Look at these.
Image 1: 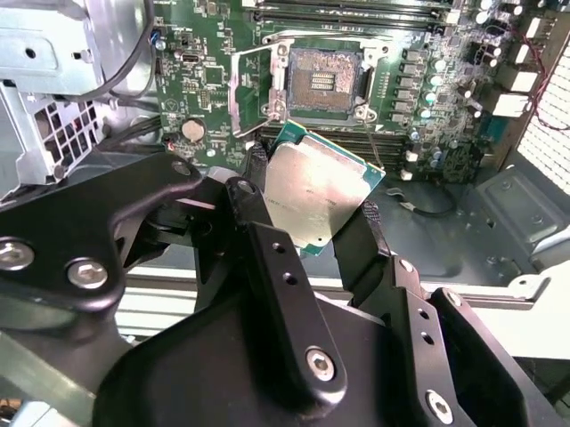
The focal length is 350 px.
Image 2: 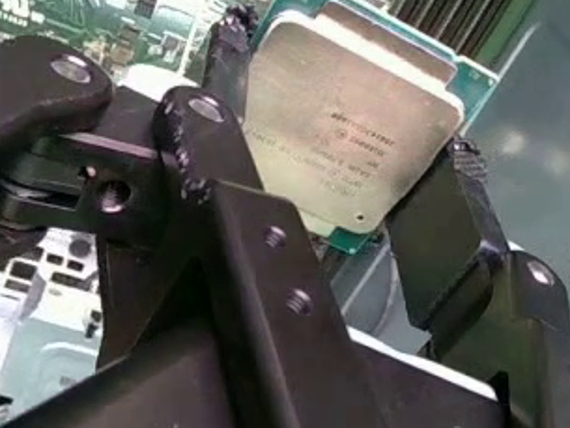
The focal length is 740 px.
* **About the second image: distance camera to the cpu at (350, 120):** 14.6 centimetres
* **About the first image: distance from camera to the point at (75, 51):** 21.3 centimetres
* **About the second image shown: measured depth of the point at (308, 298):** 8.1 centimetres
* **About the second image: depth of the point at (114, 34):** 28.5 centimetres
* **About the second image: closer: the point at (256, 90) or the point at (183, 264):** The point at (183, 264)
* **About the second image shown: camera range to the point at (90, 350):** 27.3 centimetres
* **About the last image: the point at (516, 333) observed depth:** 10.5 centimetres
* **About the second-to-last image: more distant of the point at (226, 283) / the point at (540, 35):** The point at (540, 35)
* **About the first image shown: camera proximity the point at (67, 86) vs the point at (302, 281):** The point at (302, 281)
